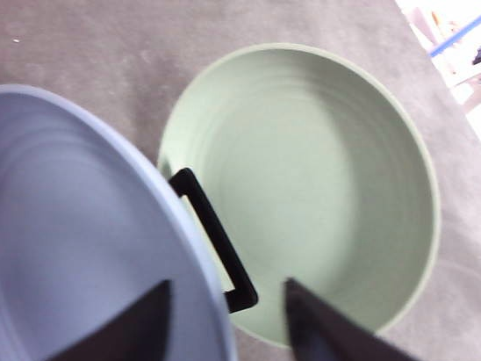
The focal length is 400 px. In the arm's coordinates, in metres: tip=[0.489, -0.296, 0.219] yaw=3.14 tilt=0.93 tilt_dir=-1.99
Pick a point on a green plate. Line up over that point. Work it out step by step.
Green plate: pixel (307, 158)
Where the gripper would land: (210, 316)
Offset right in the picture ≈ 0.095 m
Offset up in the picture ≈ 0.123 m
Picture right, in the arm's axes = (cos(yaw), sin(yaw)) = (cos(3.14), sin(3.14)) = (-1.000, 0.002)
Picture up, in the arm's axes = (-sin(yaw), cos(yaw)) = (-0.002, -1.000)
Move = offset right × picture right + offset up × picture up = 0.095 × (-1.000, 0.002) + 0.123 × (-0.002, -1.000) = (-0.095, -0.123) m
Target = tip + move = (0.489, -0.296) + (-0.095, -0.123) = (0.394, -0.419) m
Length of the move = √((-0.095)² + (-0.123)²) = 0.155 m
Lined up to begin with (within 0.02 m)? 0.155 ≥ 0.02, so no
